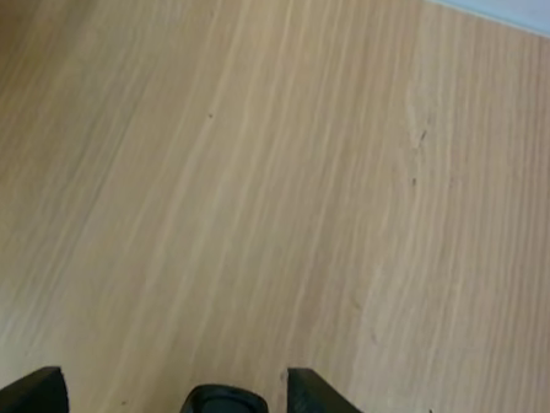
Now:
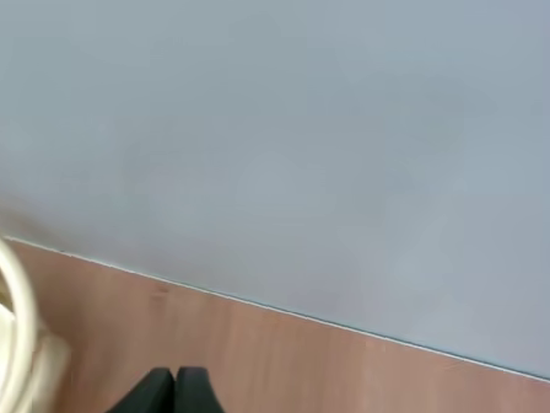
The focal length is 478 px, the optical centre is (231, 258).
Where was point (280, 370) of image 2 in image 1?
[285, 22]
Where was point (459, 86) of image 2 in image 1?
out of view
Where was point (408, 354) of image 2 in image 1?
[449, 17]
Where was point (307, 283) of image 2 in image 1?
out of view
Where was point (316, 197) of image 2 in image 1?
out of view
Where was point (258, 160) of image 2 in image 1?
out of view
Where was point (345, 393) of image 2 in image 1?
[370, 53]
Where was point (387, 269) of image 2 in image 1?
out of view
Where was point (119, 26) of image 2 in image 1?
out of view
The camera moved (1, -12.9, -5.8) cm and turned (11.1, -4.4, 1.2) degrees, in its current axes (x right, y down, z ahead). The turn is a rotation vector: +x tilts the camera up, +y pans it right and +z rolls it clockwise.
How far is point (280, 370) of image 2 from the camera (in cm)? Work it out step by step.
Same point in image 1: (285, 22)
Lens distortion: small
Without the rotation = (285, 22) rotated by (-11.1, 4.4, -1.2) degrees = (314, 125)
Parallax in y = 125 - 370 = -245 px
Pixels from centre = 125 - 258 = -133 px
Depth = (focal length · move down - pixels from centre · move ahead) / parallax = (478 · (-12.9) - (-133) · (-5.8)) / (-245) = (-6166.2 - 771.4) / (-245) = -6937.6 / (-245) = 28.3 cm
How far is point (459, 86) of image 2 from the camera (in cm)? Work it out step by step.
Same point in image 1: out of view, so can't triangulate
Estimated depth ≈ 13.3 cm
